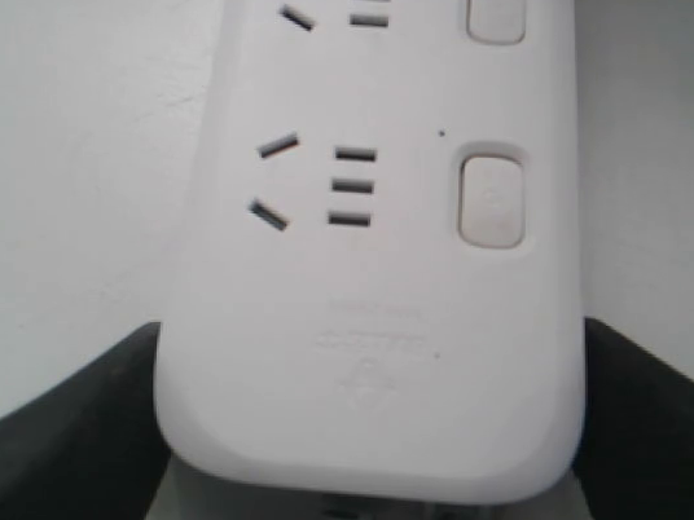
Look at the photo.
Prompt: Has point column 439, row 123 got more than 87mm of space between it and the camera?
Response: Yep.

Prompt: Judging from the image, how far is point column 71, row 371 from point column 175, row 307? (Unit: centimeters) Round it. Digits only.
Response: 5

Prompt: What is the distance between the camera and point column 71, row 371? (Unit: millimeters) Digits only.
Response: 135

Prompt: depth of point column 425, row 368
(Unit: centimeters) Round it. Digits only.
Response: 10

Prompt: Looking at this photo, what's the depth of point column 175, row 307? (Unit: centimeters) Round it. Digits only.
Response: 10

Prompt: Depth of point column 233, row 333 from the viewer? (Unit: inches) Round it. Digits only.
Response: 4

